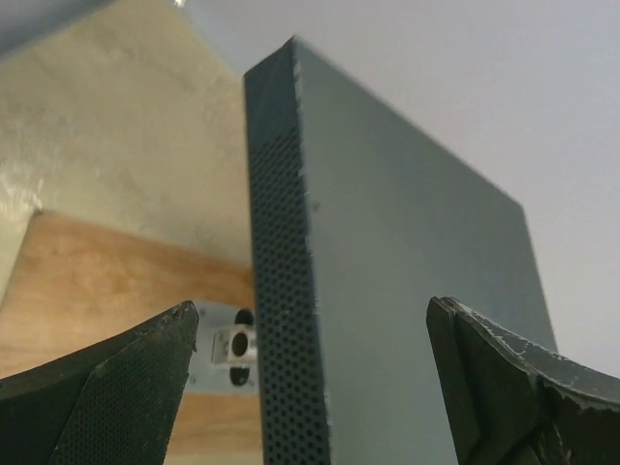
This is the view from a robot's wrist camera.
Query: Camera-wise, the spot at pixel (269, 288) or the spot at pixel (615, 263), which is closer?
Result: the spot at pixel (269, 288)
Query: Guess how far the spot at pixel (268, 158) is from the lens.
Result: about 223 mm
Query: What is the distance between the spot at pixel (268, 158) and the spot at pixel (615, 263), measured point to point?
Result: about 661 mm
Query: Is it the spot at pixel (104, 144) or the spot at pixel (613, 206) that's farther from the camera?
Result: the spot at pixel (613, 206)
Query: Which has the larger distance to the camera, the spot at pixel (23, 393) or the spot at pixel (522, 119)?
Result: the spot at pixel (522, 119)
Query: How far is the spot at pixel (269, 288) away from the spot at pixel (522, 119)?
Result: about 486 mm
